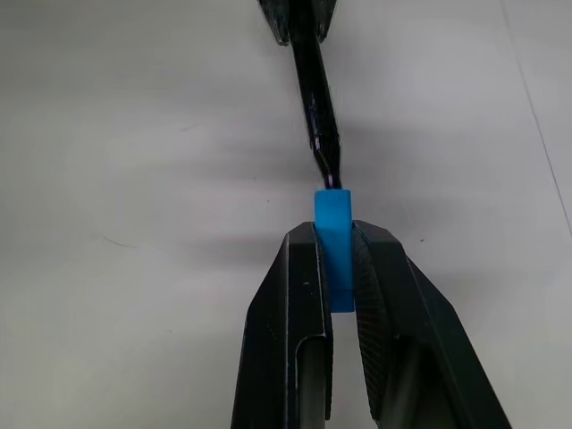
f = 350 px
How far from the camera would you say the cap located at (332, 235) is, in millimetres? Approx. 93 millimetres.
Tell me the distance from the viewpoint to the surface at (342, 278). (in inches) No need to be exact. Approx. 4 inches.
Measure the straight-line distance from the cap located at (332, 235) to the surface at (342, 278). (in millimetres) Approx. 11 millimetres.
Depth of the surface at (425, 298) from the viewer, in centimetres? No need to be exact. Approx. 7 centimetres.
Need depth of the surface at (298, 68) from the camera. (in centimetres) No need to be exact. Approx. 13 centimetres.
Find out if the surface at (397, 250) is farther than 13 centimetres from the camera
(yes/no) No.
